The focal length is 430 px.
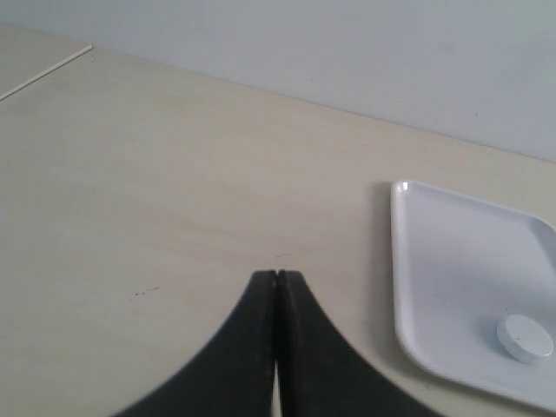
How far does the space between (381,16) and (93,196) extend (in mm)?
448

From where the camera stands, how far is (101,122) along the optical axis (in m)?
0.520

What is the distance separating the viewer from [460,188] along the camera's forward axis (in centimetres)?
55.1

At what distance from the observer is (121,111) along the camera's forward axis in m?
0.550

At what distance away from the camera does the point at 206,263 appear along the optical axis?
14.44 inches

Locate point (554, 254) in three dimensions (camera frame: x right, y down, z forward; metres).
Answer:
(0.301, 0.071, 0.467)

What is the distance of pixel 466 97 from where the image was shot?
64.6 cm

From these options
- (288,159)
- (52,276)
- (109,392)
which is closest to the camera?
(109,392)

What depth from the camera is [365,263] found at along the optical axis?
40.3cm

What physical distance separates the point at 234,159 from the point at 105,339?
0.862 ft

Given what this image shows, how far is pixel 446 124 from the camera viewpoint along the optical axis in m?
0.676

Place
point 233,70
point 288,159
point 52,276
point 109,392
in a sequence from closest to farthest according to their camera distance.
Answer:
point 109,392 < point 52,276 < point 288,159 < point 233,70

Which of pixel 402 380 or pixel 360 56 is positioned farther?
pixel 360 56

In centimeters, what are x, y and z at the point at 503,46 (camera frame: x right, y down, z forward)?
(31.2, -19.6, 59.5)

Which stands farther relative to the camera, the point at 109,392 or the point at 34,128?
the point at 34,128

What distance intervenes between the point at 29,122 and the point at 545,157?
2.376 ft

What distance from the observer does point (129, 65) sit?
2.195 feet

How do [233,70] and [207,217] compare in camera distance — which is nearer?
[207,217]

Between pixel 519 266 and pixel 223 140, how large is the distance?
1.178 ft

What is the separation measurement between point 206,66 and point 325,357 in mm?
664

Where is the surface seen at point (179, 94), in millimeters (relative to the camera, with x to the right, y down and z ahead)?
(-140, -137, 620)

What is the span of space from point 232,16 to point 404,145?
31.5 centimetres

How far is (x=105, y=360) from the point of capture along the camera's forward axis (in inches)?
11.15
